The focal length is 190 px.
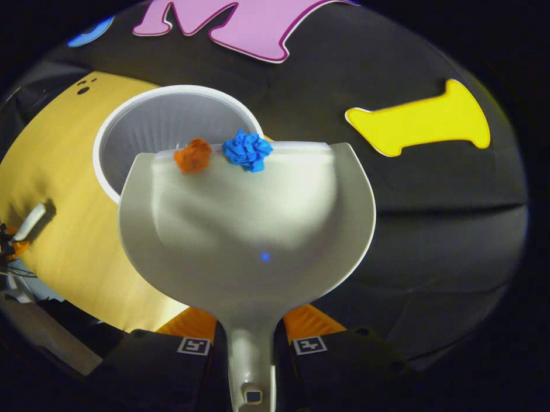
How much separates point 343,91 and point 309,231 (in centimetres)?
25.1

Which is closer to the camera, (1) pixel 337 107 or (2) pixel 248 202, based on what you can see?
(2) pixel 248 202

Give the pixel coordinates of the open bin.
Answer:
(148,130)

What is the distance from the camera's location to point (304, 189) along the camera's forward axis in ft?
0.531

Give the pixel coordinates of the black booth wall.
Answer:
(435, 218)

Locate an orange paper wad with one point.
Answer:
(193, 155)

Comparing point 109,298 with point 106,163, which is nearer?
point 106,163

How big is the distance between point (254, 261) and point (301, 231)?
0.047 meters

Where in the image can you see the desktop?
[60, 229]

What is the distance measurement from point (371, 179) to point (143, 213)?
1.447ft

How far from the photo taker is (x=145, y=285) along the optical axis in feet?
0.933

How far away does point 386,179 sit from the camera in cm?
37.4

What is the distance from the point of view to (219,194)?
15.1cm

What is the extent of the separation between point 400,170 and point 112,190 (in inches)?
19.19

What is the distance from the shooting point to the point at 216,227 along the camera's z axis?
5.70 inches

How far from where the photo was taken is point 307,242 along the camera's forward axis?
149 mm

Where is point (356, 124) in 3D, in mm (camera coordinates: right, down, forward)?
(147, -160, 275)

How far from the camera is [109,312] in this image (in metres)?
0.215

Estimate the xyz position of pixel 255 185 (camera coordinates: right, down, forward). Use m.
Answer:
(-0.016, -0.020, 0.157)

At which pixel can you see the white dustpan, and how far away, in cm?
(247, 229), 14.8 cm

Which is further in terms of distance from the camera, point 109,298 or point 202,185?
point 109,298

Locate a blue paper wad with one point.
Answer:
[247,150]

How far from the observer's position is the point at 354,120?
270 mm
